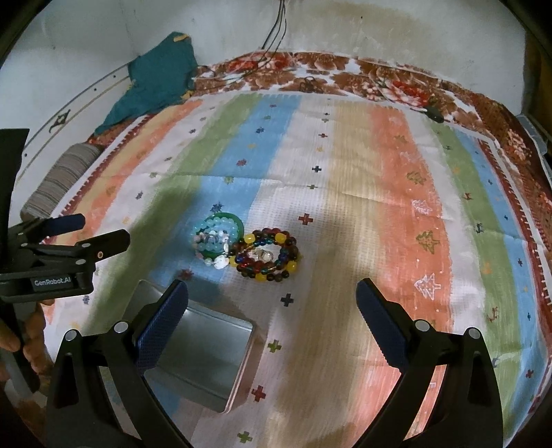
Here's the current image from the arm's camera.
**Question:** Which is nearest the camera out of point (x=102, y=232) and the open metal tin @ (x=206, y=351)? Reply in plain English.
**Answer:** Measured from the camera, the closer of point (x=102, y=232) and the open metal tin @ (x=206, y=351) is the open metal tin @ (x=206, y=351).

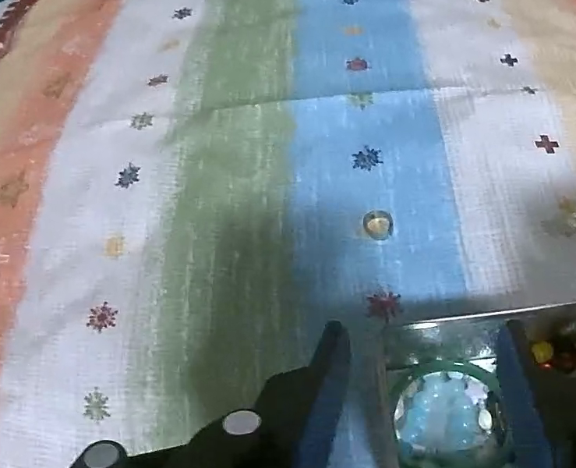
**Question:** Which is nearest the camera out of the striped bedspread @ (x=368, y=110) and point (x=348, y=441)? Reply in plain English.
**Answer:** Measured from the camera, the closer of the striped bedspread @ (x=368, y=110) and point (x=348, y=441) is point (x=348, y=441).

